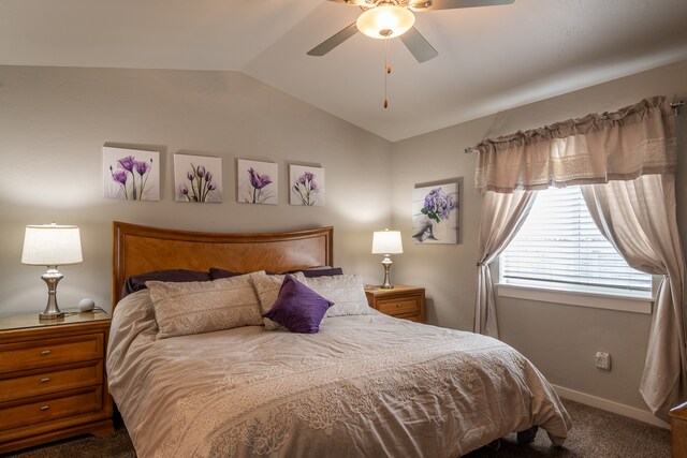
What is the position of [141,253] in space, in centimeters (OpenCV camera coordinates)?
(-159, 19, 321)

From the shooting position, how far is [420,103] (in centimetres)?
385

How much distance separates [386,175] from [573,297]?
2.39 m

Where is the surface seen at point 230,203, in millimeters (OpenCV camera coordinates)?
(-1047, -238, 3777)

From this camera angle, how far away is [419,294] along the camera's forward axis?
14.1 ft

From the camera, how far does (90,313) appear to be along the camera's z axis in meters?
2.88

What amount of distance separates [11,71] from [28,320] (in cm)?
174

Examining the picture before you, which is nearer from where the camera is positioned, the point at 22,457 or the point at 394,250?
the point at 22,457

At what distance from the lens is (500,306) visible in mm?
3725

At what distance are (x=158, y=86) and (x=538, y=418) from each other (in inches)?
144

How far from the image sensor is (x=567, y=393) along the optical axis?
3.24 metres

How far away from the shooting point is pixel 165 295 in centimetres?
262

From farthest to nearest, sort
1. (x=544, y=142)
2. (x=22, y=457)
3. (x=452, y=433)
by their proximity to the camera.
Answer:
(x=544, y=142) → (x=22, y=457) → (x=452, y=433)

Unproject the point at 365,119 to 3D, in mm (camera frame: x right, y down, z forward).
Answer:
(237, -1179, 4402)

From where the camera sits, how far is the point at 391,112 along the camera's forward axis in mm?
4125

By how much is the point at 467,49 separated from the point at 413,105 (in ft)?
3.38

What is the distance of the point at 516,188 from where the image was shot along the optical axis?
347 cm

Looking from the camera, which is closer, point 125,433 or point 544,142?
point 125,433

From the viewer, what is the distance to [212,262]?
11.5ft

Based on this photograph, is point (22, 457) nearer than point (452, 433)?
No

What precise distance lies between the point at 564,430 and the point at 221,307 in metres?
2.18

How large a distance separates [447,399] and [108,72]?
3.37 metres

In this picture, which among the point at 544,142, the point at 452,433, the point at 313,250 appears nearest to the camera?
the point at 452,433
